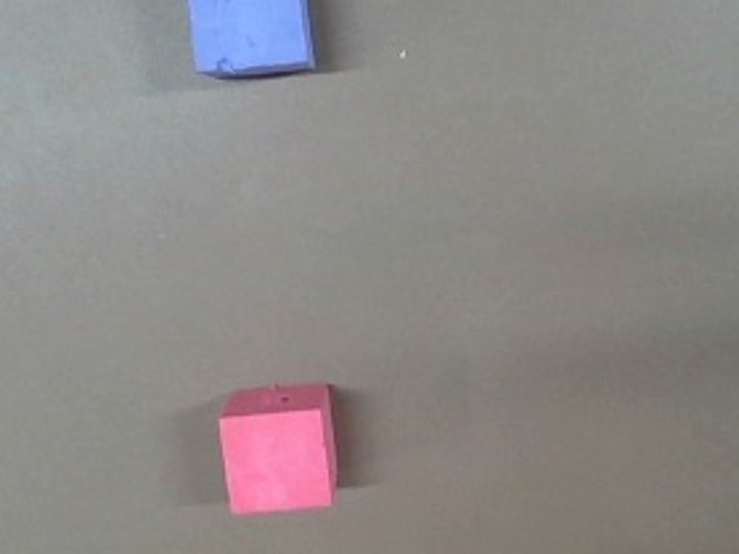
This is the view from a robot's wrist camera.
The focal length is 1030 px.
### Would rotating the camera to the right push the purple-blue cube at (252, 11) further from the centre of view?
yes

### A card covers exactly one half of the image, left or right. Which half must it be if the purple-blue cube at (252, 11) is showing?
right

